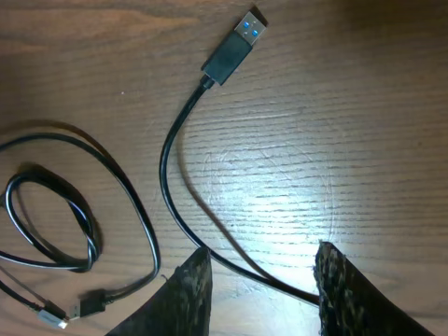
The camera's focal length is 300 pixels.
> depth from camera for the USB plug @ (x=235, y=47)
165 mm
